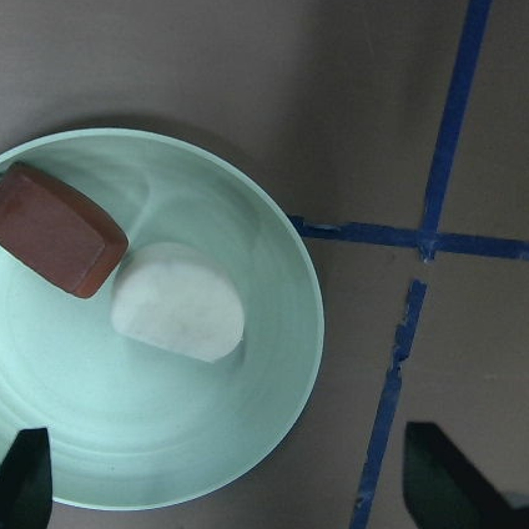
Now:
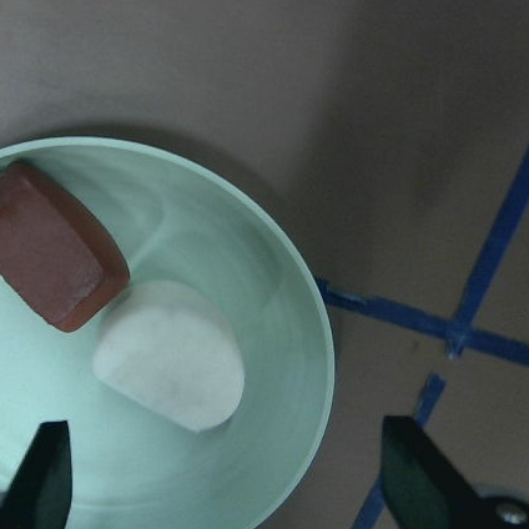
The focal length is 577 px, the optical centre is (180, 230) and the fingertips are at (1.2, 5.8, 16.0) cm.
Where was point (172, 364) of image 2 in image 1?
[178, 308]
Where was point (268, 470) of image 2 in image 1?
[284, 390]
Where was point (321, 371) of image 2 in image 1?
[309, 294]
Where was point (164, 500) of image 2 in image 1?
[202, 435]
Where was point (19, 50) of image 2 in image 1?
[0, 70]
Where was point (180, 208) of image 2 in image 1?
[162, 179]
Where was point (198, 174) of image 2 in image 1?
[169, 144]
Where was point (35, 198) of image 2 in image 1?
[36, 191]
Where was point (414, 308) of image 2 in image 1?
[384, 226]
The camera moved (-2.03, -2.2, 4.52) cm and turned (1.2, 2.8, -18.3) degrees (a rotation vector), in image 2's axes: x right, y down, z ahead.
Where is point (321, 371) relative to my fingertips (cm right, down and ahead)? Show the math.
Same point in image 1: (309, 294)
Lens distortion: small
With the camera's turn undone = (309, 294) rotated by (-1.2, -2.8, 18.3) degrees = (252, 338)
Disparity in x = 252 - 321 = -69 px
Pixels from centre = 252 - 180 = 72 px
Depth = (focal length * move right - pixels from centre * move ahead) / disparity = (577 * (-2.03) - 72 * 4.52) / (-69) = (-1171.31 - 325.44) / (-69) = -1496.75 / (-69) = 21.7 cm
Right of the camera = (x - centre x) * depth / focal length = (321 - 180) * 21.7 / 577 = 5.3 cm
Down from the camera = (y - centre y) * depth / focal length = (371 - 230) * 21.7 / 577 = 5.3 cm
From the fingertips = (right, down, depth) - fingertips = (5.3, 5.3, 21.7) - (1.2, 5.8, 16.0) = (4.1, -0.5, 5.7) cm
Is that point where the fingertips would close? no
